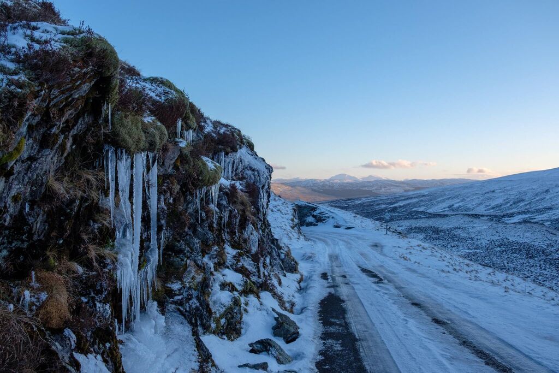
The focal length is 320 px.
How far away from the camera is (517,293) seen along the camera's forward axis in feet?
57.4

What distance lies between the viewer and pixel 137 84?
10.4m

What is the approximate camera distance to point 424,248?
33594 millimetres

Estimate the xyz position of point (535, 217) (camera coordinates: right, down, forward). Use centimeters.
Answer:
(4235, 505, 5328)

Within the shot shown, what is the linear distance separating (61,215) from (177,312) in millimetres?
3582

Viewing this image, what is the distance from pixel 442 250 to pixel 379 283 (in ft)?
67.6

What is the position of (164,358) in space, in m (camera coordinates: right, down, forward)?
(-2.31, 3.44, 6.45)

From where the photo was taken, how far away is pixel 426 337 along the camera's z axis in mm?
10633

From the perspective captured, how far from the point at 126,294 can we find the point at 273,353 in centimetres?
427

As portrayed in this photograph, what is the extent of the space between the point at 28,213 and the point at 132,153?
2.61 metres

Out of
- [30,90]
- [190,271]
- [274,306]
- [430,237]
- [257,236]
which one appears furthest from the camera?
[430,237]

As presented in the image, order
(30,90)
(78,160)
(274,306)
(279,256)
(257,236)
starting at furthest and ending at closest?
(279,256), (257,236), (274,306), (78,160), (30,90)

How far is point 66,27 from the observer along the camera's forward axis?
621 cm

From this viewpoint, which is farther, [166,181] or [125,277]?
[166,181]

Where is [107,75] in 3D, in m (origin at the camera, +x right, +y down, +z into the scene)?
(-3.32, -2.15, 6.22)

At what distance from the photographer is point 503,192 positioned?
79375 mm

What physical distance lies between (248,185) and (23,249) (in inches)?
544

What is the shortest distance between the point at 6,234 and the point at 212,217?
7255 millimetres

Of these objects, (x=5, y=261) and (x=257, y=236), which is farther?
(x=257, y=236)

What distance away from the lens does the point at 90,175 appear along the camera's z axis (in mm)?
6445

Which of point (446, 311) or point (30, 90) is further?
point (446, 311)

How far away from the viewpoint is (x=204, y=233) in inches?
435

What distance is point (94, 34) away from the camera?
6.33 m
